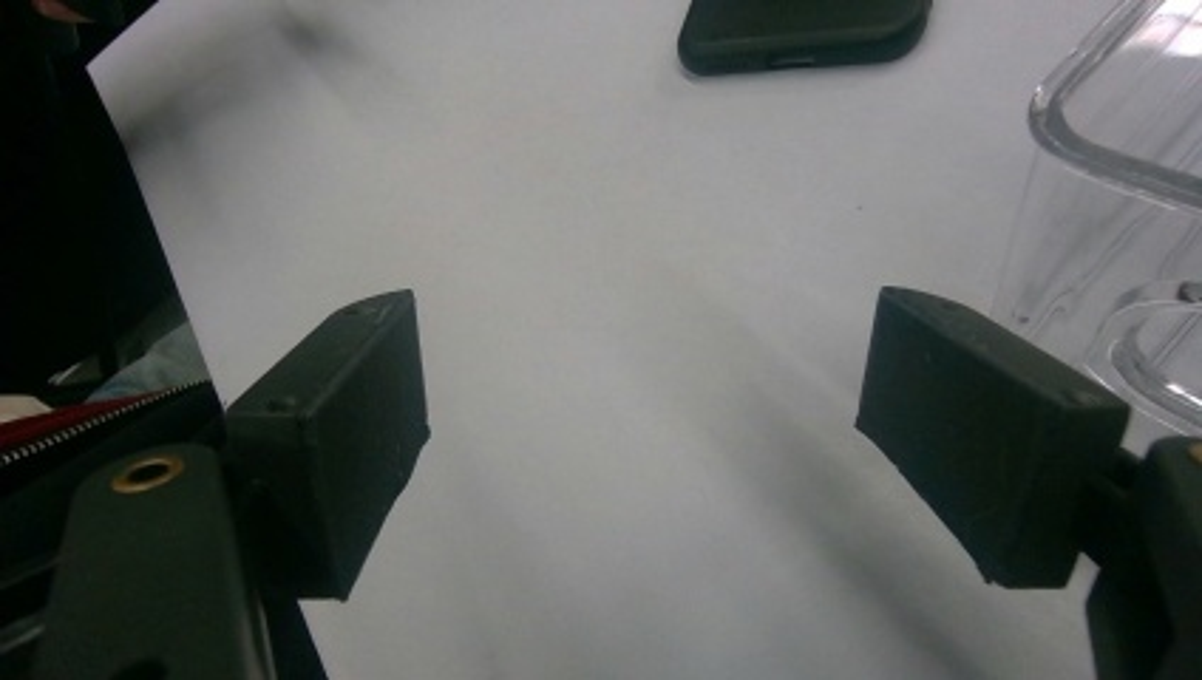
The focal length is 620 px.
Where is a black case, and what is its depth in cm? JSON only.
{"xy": [800, 32], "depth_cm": 19.1}
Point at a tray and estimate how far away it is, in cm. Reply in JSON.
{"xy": [1135, 171], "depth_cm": 7.3}
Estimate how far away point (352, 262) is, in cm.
23.5
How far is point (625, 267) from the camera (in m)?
0.186
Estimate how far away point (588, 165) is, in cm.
21.2
